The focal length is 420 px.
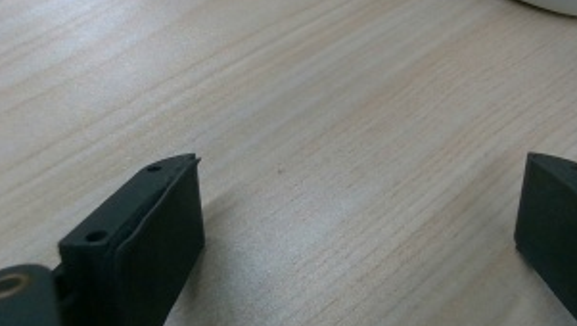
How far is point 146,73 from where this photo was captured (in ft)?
0.443

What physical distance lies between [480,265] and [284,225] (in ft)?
0.166

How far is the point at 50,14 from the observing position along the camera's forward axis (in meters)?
0.149

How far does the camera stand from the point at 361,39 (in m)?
0.136

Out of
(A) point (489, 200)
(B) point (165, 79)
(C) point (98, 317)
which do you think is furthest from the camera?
(B) point (165, 79)

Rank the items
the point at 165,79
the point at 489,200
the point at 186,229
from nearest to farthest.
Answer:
the point at 186,229 < the point at 489,200 < the point at 165,79

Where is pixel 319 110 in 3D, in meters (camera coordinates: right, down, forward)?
(0.009, -0.016, 0.125)

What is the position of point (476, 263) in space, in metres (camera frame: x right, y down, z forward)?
(0.047, 0.025, 0.102)

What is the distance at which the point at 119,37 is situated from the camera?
143mm

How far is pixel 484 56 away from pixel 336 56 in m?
0.049

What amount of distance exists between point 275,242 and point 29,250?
0.062 m

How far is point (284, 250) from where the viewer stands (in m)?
0.107

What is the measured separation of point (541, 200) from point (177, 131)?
96 mm

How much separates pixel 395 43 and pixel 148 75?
0.264ft

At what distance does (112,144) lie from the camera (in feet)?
0.407

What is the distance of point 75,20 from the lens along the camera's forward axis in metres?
0.147

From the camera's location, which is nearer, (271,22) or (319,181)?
(319,181)

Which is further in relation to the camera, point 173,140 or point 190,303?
point 173,140

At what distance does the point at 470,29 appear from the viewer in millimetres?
136

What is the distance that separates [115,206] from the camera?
7.2cm

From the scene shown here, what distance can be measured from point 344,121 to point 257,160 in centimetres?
2.8

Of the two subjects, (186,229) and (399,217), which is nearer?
(186,229)

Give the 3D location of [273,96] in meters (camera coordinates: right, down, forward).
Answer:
(-0.004, -0.020, 0.128)
